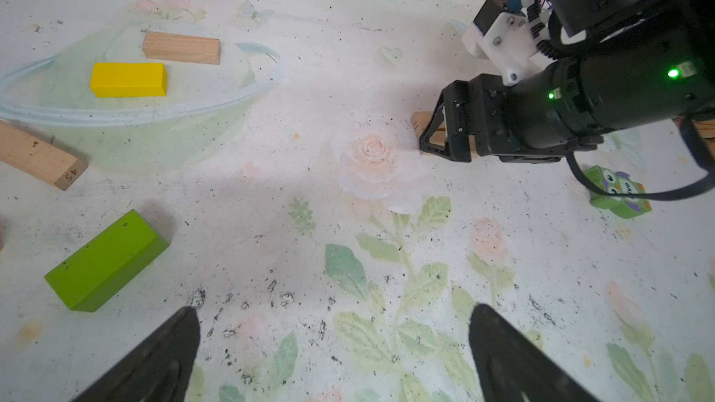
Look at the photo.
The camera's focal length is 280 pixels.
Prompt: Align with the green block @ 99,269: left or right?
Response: left

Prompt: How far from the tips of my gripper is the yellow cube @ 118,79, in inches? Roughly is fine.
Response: around 12 inches

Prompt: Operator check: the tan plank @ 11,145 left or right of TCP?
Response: left

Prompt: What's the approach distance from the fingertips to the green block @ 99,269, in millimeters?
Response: around 79 millimeters

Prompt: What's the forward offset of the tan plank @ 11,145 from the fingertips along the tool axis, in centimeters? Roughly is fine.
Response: around 15 centimeters

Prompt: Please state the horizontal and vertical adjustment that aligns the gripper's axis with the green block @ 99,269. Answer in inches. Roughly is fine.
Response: 6 inches left / 2 inches down

